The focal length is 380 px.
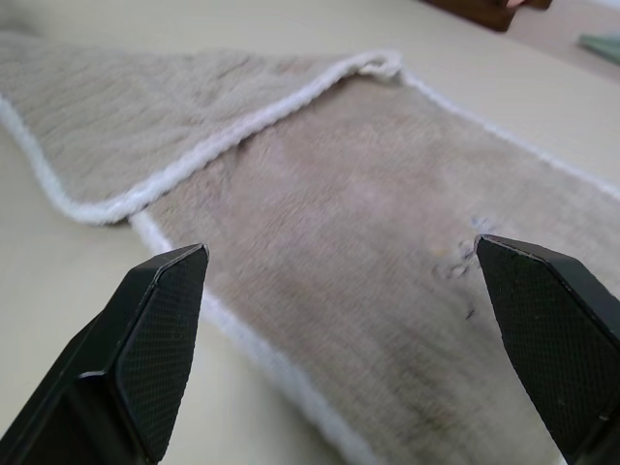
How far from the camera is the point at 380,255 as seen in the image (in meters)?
0.178

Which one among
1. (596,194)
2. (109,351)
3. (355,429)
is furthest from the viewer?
(596,194)

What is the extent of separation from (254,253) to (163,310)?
103 millimetres

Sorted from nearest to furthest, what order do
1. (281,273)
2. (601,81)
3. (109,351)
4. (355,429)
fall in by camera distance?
(109,351)
(355,429)
(281,273)
(601,81)

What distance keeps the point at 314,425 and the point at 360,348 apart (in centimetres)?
3.3

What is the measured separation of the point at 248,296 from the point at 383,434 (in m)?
0.072

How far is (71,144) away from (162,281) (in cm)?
18.5

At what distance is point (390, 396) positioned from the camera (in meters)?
0.134

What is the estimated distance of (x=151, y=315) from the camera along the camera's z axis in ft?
0.220

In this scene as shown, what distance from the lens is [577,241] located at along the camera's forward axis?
0.647 feet

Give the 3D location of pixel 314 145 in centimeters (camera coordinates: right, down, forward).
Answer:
(0.5, -5.2, 23.0)

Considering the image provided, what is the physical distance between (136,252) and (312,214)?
8.5cm

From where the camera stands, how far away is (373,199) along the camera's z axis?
204 mm

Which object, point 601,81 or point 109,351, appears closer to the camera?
point 109,351

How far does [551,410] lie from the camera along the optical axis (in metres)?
0.071

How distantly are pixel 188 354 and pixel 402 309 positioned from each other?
9.9 cm

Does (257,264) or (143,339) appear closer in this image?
(143,339)

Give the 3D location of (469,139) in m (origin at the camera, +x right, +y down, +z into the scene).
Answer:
(0.108, -0.061, 0.252)

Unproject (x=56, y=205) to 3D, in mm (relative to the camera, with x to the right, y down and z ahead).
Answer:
(-123, -13, 187)

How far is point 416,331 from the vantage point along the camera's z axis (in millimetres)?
151

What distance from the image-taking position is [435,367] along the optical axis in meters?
0.141

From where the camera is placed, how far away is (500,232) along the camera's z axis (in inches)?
7.76

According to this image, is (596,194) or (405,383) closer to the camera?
(405,383)
